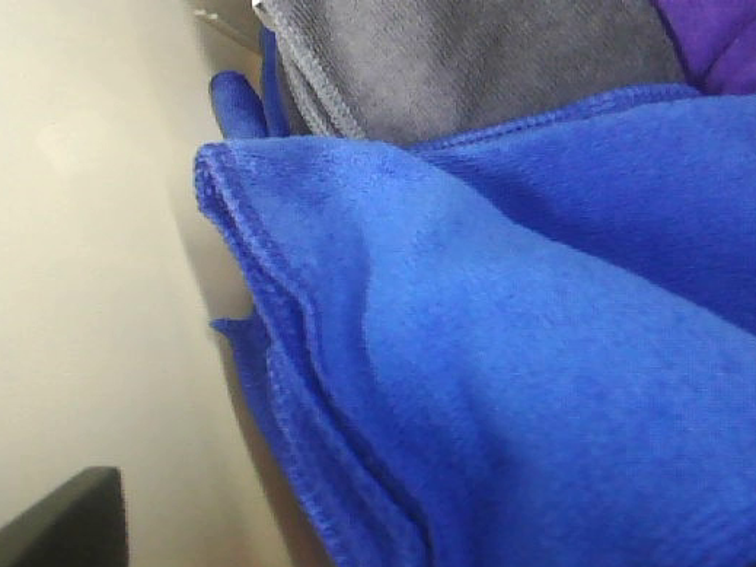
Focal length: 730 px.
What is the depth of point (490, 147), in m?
0.169
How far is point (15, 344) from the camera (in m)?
0.151
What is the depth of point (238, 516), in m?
0.176
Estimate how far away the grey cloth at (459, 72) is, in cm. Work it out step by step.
Real size: about 10.1 cm
Endpoints: (284, 72), (683, 72)
Size in the image = 683 - 284 = 399 px
Depth = focal length * real size / size in the image = 730 * 10.1 / 399 = 18.5 cm
